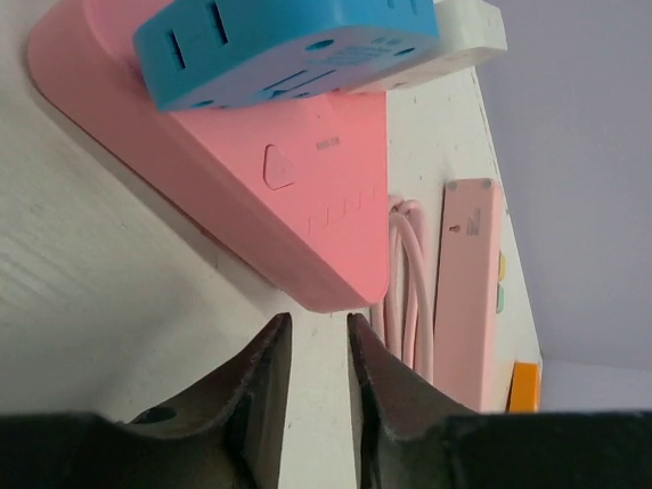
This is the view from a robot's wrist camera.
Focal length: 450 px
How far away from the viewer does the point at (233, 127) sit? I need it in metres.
0.12 metres
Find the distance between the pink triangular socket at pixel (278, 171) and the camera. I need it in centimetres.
13 centimetres
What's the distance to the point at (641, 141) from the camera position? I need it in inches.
19 inches
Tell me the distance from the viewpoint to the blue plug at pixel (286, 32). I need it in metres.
0.08 metres
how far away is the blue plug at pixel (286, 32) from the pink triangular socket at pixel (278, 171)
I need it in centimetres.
6 centimetres
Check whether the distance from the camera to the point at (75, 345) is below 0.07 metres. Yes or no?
no
